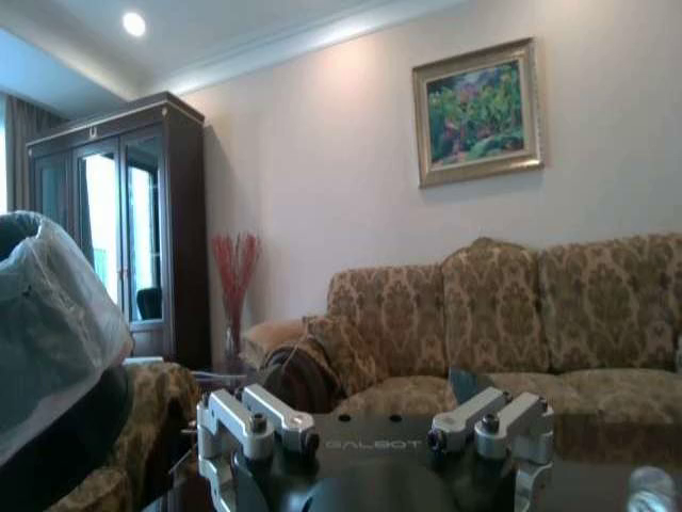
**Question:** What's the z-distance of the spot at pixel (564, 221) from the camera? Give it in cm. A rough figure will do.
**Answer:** The depth is 216 cm.

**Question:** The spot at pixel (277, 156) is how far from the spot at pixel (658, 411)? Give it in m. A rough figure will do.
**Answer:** It comes to 2.51 m.

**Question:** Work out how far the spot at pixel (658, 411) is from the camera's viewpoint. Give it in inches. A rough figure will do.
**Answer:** 48 in from the camera.

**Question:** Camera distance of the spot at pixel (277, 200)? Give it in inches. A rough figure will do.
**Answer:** It's about 109 in away.

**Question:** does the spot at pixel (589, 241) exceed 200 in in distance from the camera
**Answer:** No.

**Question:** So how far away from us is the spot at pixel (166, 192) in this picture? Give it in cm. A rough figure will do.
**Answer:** Roughly 255 cm.

